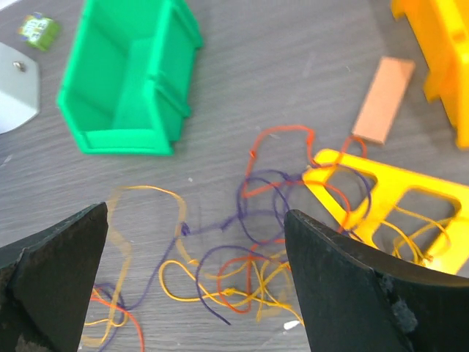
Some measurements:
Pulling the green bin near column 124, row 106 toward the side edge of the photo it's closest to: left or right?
left
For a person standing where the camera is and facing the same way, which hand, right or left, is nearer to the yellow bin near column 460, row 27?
right
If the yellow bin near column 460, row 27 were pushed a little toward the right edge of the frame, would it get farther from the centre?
yes
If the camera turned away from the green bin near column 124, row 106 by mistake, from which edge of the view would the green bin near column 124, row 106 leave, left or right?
left
